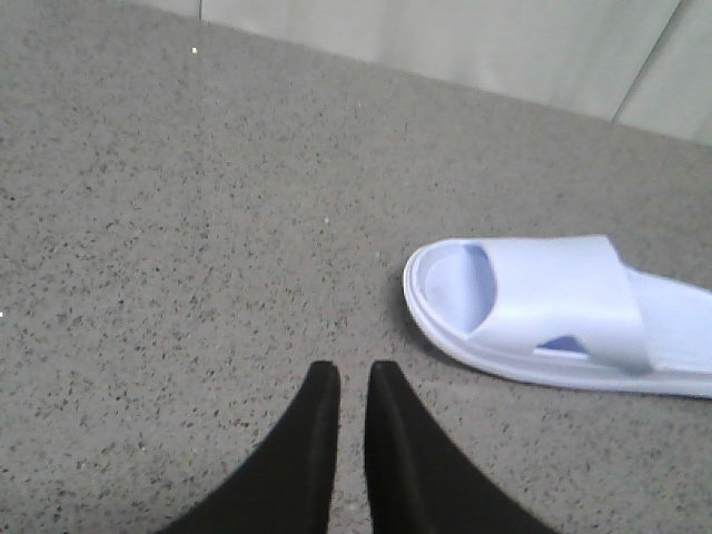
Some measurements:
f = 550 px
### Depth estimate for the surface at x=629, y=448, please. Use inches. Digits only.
12

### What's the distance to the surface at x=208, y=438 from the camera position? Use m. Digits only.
0.26

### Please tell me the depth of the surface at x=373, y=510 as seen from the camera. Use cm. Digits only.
10

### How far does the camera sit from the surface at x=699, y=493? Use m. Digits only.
0.30

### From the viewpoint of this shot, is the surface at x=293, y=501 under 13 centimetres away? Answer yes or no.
yes

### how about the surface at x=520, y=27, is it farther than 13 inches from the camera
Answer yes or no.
yes

